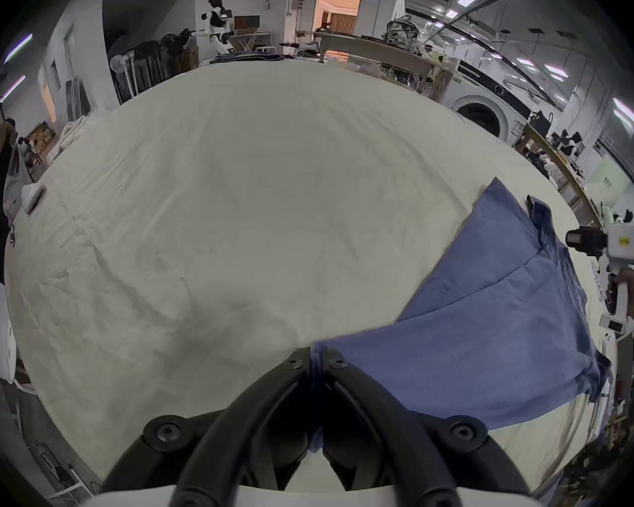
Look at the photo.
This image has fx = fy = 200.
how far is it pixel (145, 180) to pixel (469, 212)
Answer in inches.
Estimated: 15.3 in.

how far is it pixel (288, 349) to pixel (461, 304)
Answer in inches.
Estimated: 6.5 in.

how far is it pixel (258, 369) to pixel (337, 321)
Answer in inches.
Estimated: 2.4 in.

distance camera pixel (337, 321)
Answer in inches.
Around 5.2 in.

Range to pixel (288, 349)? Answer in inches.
It's roughly 4.6 in from the lens.

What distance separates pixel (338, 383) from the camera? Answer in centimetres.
Close to 8.8 cm.

